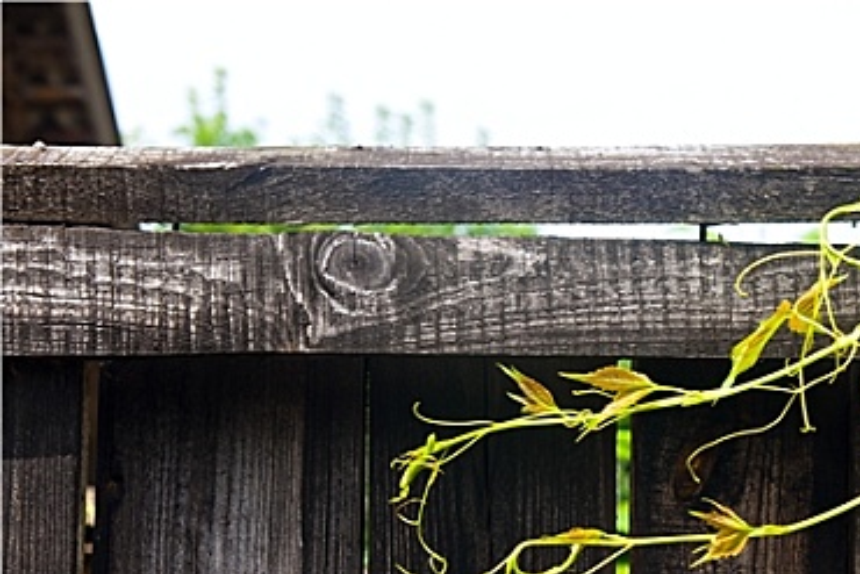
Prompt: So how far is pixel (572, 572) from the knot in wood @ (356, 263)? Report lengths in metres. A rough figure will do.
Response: 0.2 meters

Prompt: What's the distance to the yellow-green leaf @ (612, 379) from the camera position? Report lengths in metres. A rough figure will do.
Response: 1.1 meters

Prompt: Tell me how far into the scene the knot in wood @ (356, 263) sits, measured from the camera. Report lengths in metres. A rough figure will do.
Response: 1.2 meters

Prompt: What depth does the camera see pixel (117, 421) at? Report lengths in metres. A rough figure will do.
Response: 1.3 meters

